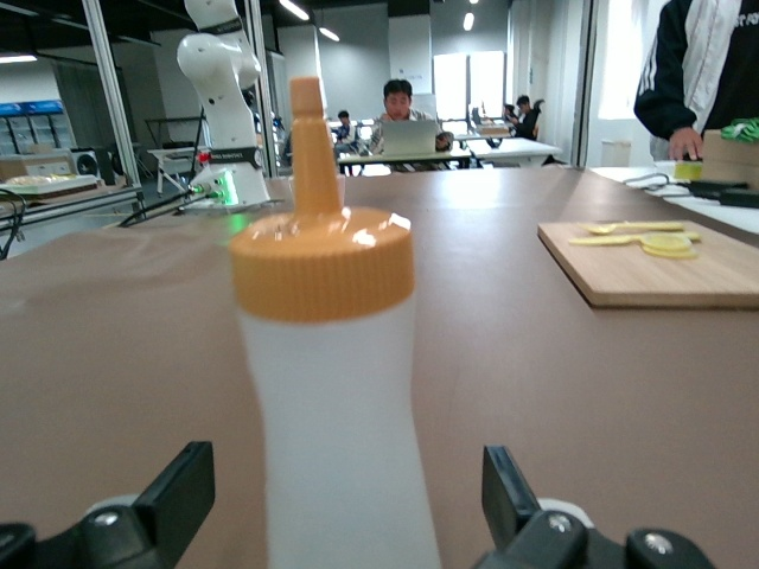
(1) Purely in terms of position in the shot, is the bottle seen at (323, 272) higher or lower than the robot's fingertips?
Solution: higher
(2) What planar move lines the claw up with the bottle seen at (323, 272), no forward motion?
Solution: left: 0.4 centimetres, then up: 6.9 centimetres
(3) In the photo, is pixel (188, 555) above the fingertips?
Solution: no
